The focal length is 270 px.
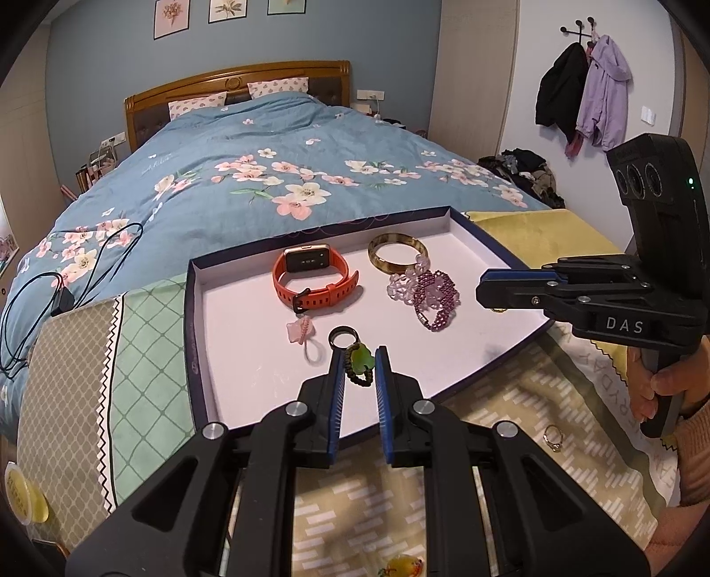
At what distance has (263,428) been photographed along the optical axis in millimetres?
69

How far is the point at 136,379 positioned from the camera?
15.2 cm

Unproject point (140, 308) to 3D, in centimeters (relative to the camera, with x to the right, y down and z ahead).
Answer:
(-21.1, 2.2, 20.3)

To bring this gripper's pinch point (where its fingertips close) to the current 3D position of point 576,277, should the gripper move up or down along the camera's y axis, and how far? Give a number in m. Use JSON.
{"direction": "up", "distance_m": 0.041}

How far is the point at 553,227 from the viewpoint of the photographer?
0.38 metres

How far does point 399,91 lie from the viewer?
78.74 inches

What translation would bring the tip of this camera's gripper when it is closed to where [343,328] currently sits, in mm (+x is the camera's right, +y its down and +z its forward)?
(-11, -3, 75)

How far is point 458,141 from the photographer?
80.12 inches

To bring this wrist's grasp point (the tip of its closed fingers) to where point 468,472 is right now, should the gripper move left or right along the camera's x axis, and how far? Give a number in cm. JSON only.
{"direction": "right", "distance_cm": 2.7}

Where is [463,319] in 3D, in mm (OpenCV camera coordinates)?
(91, 29, 223)

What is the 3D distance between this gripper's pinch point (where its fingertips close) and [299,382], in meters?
0.07

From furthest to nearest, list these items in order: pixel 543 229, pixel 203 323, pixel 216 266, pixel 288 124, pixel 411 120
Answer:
pixel 411 120 > pixel 288 124 > pixel 543 229 > pixel 216 266 > pixel 203 323

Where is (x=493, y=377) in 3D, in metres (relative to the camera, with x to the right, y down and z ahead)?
(0.103, 0.070, 0.182)

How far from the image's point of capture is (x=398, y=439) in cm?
7.1

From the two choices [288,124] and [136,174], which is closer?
[136,174]

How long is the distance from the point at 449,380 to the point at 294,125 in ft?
5.03

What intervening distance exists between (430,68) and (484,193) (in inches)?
86.31

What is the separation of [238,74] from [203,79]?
10.72 inches

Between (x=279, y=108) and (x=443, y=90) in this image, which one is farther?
(x=443, y=90)

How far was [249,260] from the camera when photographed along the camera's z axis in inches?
9.47

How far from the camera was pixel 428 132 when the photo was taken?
2.37m

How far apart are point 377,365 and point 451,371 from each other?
101mm

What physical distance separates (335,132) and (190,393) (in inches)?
47.89

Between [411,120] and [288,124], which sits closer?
[288,124]

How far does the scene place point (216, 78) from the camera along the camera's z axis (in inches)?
53.60

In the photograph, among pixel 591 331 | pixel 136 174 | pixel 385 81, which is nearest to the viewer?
pixel 591 331

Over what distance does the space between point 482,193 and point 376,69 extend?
1.97 metres
